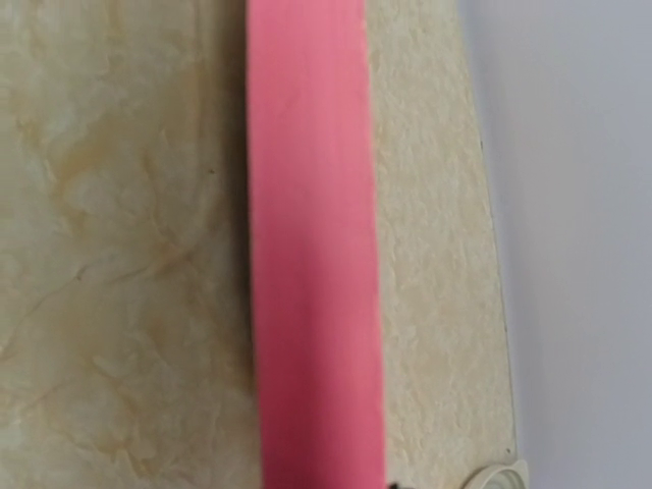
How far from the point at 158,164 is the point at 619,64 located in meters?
0.52

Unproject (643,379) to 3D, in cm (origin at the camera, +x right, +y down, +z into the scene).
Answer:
(38.0, 15.9, 54.4)

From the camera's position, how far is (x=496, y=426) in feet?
1.95

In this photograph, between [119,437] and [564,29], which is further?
[564,29]

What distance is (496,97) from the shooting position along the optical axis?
0.64m

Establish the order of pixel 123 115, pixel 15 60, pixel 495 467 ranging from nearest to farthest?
pixel 15 60 → pixel 123 115 → pixel 495 467

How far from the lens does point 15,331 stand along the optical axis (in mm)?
243

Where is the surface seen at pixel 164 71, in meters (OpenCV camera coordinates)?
(-0.101, -0.112, 0.319)

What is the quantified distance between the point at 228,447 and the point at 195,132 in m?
0.21

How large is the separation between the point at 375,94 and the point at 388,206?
10.8 centimetres

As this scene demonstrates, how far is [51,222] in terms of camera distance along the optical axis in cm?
26.1

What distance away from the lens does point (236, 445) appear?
0.33m

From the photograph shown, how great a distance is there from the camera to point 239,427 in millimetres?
337

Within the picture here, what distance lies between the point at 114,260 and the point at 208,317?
0.07 metres

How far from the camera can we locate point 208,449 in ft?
1.04

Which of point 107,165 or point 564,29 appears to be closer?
point 107,165

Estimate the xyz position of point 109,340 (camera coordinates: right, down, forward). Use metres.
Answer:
(-0.119, 0.054, 0.279)

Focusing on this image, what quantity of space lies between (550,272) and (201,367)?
46.8cm

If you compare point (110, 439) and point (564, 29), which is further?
point (564, 29)

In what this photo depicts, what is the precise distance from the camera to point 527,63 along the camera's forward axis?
60.5 centimetres

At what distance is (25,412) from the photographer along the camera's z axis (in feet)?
0.79

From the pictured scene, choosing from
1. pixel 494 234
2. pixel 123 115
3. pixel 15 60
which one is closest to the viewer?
pixel 15 60

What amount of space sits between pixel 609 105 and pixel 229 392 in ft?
1.69
